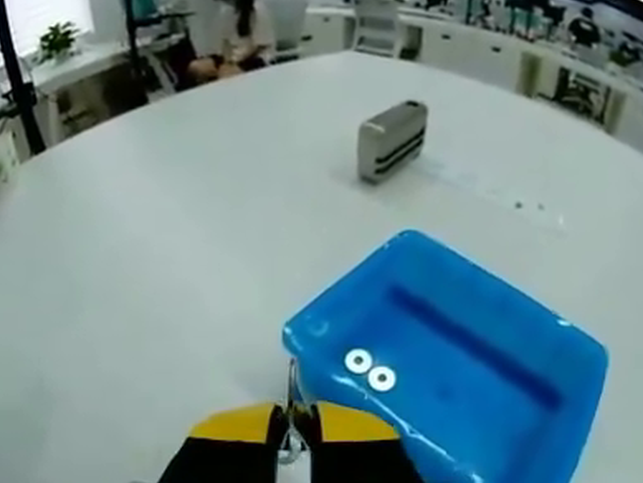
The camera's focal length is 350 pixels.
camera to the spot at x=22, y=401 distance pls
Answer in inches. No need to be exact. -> About 6 in
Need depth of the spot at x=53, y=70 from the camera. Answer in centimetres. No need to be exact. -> About 149 cm
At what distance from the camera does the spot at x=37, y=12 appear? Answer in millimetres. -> About 2134 mm
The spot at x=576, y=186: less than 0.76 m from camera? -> Yes
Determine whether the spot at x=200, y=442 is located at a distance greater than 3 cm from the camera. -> Yes
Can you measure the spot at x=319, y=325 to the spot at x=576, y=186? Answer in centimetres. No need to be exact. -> About 43 cm
